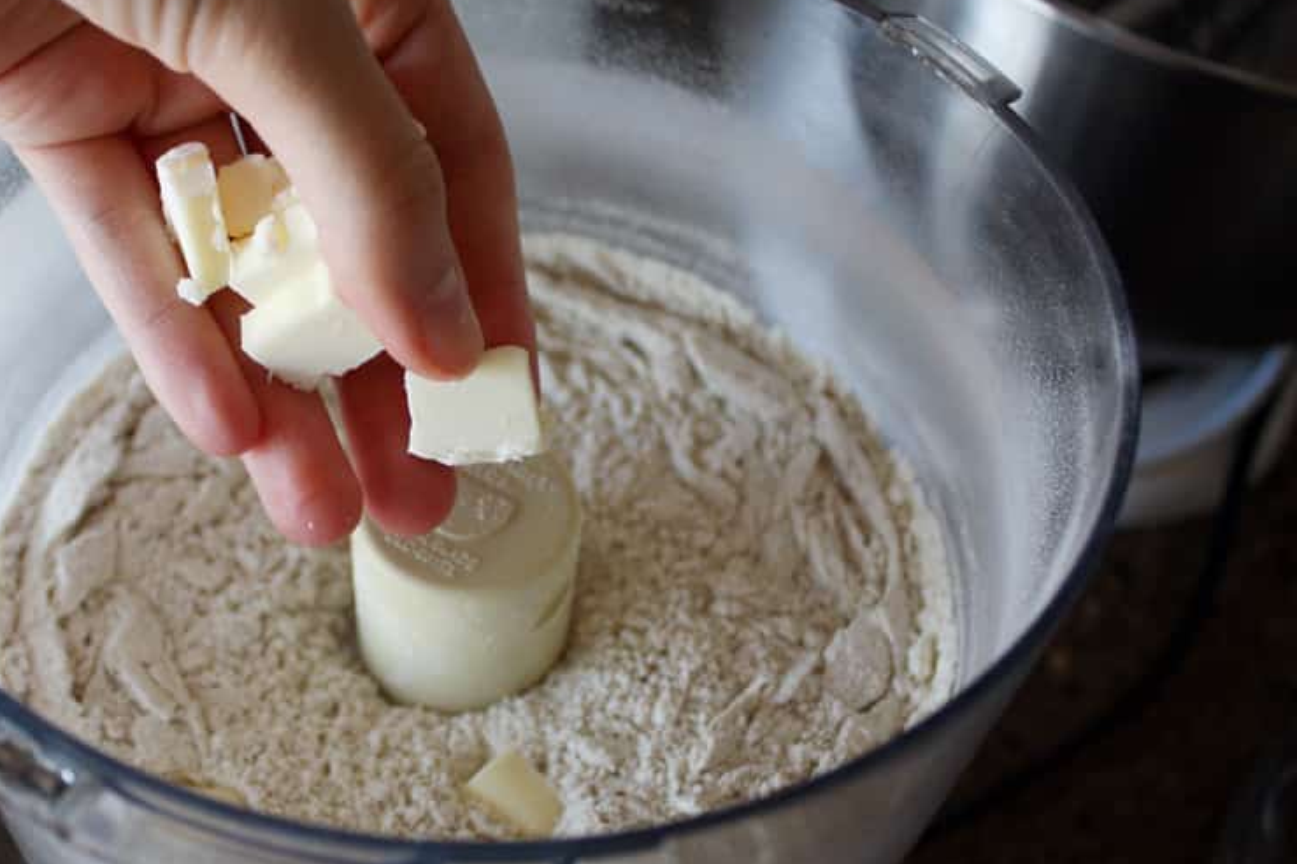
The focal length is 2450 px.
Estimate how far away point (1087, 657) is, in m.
0.472
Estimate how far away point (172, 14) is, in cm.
28.4
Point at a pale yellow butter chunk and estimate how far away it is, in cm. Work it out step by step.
Pixel: (195, 218)
Endpoints: (181, 144), (207, 297)
Size in the image = sqrt((207 - 181)**2 + (297 - 144)**2) = 155 px
Real size ~ 2.1 cm
Distance from the camera = focal length * real size / size in the image = 2450 * 2.1 / 155 = 33.2 cm
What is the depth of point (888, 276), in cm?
39.4
